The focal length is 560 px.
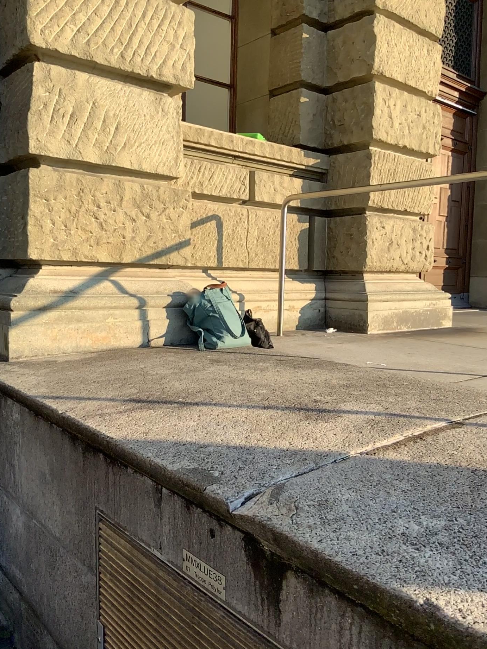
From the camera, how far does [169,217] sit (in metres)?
3.25

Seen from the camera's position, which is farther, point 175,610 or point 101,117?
point 101,117

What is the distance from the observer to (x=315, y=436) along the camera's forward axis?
4.87ft

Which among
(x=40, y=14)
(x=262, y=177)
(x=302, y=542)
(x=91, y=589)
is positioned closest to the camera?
(x=302, y=542)

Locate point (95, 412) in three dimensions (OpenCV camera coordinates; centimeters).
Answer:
(-45, 27, 173)

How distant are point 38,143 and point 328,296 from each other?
266 cm

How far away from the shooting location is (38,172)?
271cm

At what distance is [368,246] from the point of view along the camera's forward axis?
442 centimetres

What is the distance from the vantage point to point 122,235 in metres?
3.06

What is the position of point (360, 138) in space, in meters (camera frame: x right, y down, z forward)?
(0.94, -1.51, 4.51)

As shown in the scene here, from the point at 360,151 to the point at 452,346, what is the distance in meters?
1.93

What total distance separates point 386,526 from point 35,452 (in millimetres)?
1766

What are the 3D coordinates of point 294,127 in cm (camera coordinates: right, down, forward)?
(42, -165, 467)

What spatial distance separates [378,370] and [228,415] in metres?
0.99

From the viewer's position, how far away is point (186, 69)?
127 inches

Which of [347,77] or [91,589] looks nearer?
[91,589]

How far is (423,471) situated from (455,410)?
565 mm

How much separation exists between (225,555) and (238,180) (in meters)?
3.23

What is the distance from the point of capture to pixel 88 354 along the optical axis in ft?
8.86

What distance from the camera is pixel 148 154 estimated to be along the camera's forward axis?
3.10 m

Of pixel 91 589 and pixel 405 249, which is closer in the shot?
pixel 91 589

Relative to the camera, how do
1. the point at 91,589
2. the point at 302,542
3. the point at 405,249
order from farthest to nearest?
the point at 405,249
the point at 91,589
the point at 302,542

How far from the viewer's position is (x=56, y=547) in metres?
2.21
